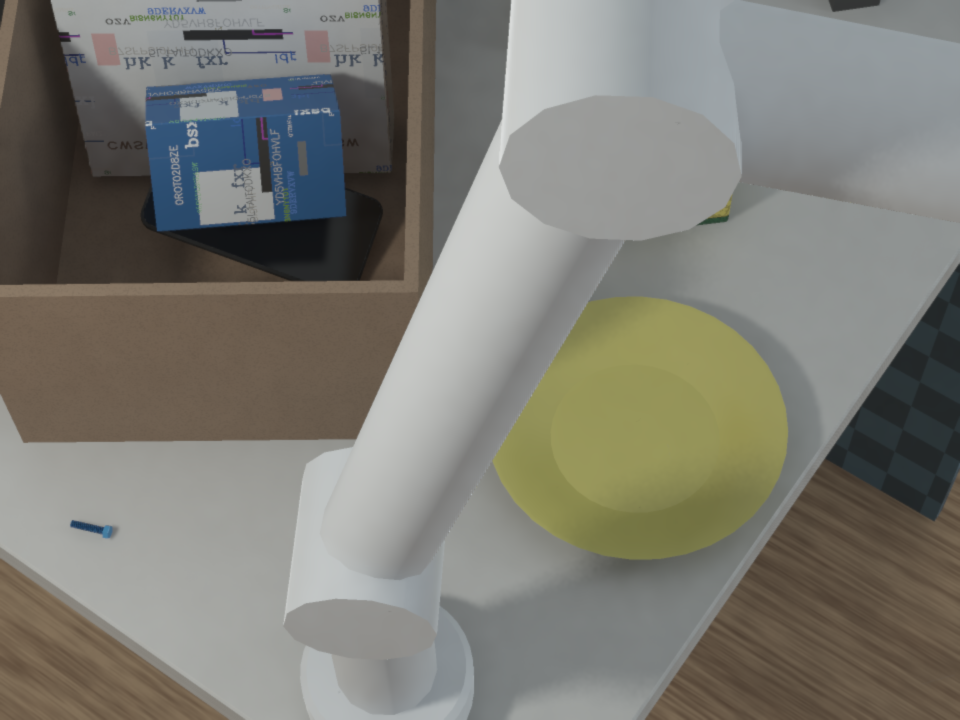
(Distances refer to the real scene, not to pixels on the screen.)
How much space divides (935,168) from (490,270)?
164mm

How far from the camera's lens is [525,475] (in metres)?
1.16

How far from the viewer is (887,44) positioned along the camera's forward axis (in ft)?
1.96

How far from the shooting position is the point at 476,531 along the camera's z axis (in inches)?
45.36

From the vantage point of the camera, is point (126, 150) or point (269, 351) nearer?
point (269, 351)

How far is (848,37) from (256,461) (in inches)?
26.06

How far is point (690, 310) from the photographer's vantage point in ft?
3.96

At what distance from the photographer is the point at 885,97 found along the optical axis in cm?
58.8

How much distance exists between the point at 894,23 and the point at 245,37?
1.584ft

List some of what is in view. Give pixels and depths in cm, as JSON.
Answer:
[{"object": "bolt", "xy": [93, 528], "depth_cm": 115.2}]

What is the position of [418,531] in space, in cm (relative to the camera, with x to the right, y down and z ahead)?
(-2.8, 7.8, 84.9)

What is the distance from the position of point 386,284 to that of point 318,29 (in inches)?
8.91

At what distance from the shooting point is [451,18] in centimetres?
136.8

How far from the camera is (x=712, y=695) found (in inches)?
81.75

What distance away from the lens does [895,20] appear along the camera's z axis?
1359mm

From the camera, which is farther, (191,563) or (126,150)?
(126,150)

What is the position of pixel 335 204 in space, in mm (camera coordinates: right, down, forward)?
(-91, -98, 1172)
